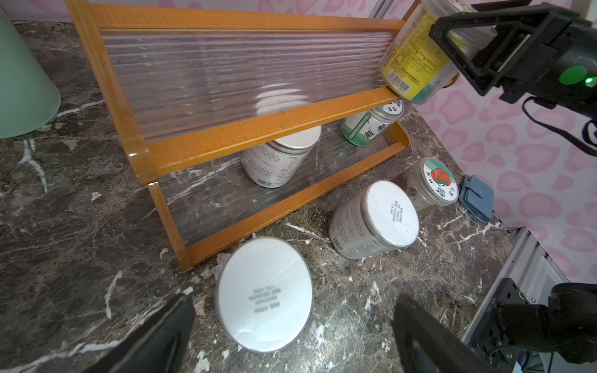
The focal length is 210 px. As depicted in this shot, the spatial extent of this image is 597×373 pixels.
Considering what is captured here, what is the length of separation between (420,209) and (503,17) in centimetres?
26.5

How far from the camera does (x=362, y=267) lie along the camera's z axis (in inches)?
13.22

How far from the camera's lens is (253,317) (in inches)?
6.57

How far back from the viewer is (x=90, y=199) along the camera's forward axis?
0.801 ft

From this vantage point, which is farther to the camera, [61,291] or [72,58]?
[72,58]

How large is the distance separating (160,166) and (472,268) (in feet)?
1.844

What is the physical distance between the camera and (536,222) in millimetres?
550

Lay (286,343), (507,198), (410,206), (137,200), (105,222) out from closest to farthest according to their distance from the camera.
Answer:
(286,343), (105,222), (137,200), (410,206), (507,198)

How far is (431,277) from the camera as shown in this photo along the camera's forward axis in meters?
0.376

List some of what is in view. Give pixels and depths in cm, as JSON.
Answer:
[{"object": "shelf", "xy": [210, 140], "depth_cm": 14.9}, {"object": "green-label jar", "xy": [365, 127], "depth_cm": 39.2}]

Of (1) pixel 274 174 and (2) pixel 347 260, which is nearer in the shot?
(1) pixel 274 174

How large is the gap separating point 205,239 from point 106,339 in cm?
12.2

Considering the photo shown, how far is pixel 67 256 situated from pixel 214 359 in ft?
0.608

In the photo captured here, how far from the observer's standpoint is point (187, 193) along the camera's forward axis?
0.934 feet

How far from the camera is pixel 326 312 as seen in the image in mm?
287

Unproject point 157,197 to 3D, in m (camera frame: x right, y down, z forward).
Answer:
(-0.148, 0.012, 0.230)

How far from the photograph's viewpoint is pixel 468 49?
0.681 ft

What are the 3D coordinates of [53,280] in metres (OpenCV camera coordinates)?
(-0.236, 0.088, 0.206)
